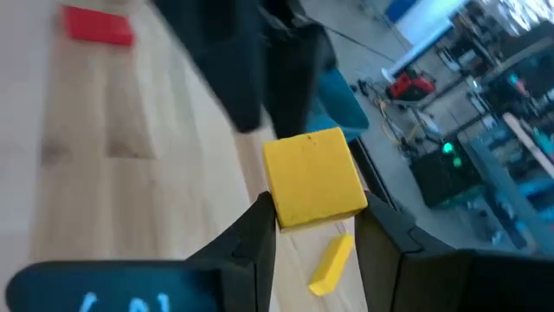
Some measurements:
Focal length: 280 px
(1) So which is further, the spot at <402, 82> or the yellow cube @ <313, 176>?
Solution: The spot at <402, 82> is the farther one.
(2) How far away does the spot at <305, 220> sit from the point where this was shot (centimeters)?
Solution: I'd estimate 8.8 cm.
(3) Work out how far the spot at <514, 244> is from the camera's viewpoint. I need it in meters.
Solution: 2.656 m.
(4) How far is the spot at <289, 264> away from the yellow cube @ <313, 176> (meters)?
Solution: Roughly 0.213 m.
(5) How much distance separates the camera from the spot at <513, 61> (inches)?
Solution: It's 119.5 in away.
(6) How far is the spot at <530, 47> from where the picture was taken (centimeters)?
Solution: Looks like 294.0 cm.
